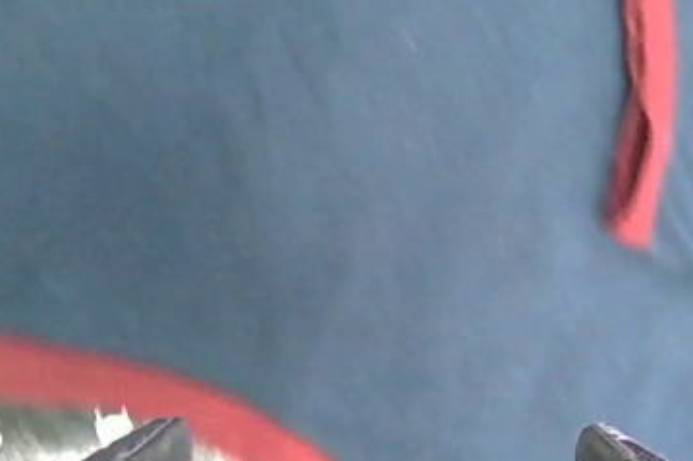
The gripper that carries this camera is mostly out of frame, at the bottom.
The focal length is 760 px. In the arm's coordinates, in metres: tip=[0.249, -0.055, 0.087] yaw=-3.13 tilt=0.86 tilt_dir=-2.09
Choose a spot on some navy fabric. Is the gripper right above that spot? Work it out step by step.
Navy fabric: at (263, 134)
Going straight down, the gripper lands at: (246, 373)
Error right in the image ≈ 0.006 m
Error up in the image ≈ 0.067 m
Image right, in the arm's axes = (cos(yaw), sin(yaw)) = (cos(-3.13), sin(-3.13)) = (-1.000, -0.012)
Image up, in the arm's axes = (-sin(yaw), cos(yaw)) = (0.012, -1.000)
Move = error right * image right + error up * image up = 0.006 * (-1.000, -0.012) + 0.067 * (0.012, -1.000) = (-0.005, -0.067) m
New position = tip + move = (0.249, -0.055) + (-0.005, -0.067) = (0.244, -0.122) m
Distance to move = sqrt((-0.005)^2 + (-0.067)^2) = 0.067 m
Lined up (within 0.02 m)? 0.067 >= 0.02, so no
